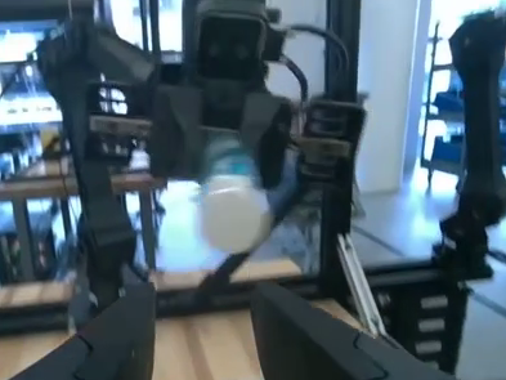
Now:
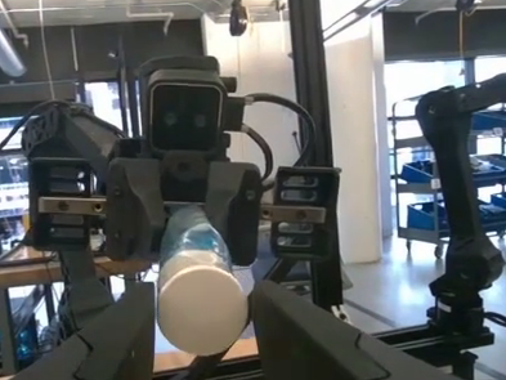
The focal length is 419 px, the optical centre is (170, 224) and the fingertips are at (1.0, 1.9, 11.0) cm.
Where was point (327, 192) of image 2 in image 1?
[353, 128]
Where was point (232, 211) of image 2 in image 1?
[263, 141]
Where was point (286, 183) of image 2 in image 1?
[316, 116]
